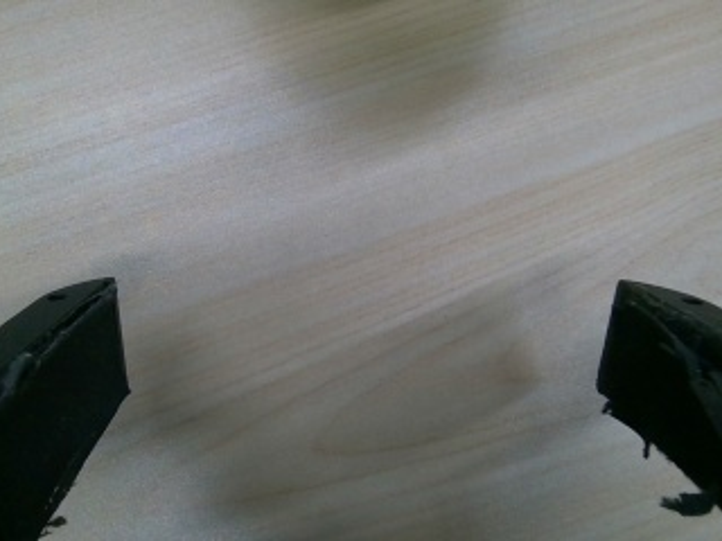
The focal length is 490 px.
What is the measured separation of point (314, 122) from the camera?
0.373 ft

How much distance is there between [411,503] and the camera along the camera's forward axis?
0.11m

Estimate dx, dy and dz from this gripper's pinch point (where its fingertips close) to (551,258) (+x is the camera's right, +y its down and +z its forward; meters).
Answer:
(0.044, -0.009, 0.004)

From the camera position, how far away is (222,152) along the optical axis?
0.11 metres

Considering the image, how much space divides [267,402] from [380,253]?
0.137ft

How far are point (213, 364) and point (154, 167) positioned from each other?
47 mm

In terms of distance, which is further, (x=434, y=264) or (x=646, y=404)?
(x=434, y=264)

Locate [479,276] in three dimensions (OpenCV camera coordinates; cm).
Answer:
(2.7, 0.1, 11.5)

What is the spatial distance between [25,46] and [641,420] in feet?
0.49

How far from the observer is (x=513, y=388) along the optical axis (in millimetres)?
113

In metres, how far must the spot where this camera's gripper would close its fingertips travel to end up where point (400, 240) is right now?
0.02

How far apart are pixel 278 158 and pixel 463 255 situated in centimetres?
4.8

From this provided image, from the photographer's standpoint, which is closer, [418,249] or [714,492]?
[714,492]

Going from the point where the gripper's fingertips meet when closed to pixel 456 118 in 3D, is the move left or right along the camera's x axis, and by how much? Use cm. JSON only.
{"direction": "right", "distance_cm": 2.3}

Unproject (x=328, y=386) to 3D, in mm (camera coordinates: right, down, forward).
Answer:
(-7, 26, 108)

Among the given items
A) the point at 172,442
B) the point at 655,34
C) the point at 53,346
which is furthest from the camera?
the point at 655,34

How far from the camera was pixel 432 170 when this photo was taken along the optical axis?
0.12 meters

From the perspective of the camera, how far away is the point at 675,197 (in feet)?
0.40

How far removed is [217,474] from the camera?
4.07 inches

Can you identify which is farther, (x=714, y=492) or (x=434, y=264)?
(x=434, y=264)

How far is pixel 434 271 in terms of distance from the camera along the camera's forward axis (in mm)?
113

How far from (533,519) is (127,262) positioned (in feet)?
0.35

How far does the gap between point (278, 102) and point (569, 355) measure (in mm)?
88

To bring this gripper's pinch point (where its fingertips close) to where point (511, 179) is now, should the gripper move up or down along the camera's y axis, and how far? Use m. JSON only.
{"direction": "up", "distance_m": 0.028}

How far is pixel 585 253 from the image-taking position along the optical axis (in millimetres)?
118

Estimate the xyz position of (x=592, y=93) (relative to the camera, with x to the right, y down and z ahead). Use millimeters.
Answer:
(55, -43, 122)

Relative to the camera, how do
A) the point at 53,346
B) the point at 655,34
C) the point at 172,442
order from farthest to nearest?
the point at 655,34 > the point at 172,442 > the point at 53,346
